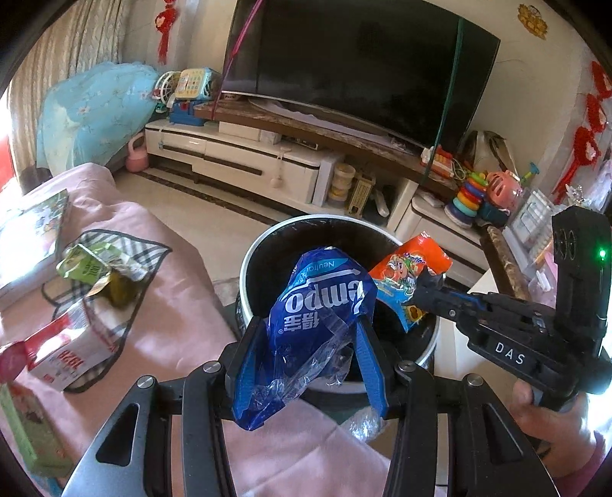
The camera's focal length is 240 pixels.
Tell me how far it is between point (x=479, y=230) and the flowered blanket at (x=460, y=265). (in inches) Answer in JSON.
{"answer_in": null}
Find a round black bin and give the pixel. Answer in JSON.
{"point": [268, 237]}
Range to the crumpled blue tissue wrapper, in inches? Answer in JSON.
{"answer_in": 4.2}
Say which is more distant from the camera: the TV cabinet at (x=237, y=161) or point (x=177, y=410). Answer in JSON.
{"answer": "TV cabinet at (x=237, y=161)"}
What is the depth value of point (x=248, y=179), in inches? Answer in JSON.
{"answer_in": 38.0}
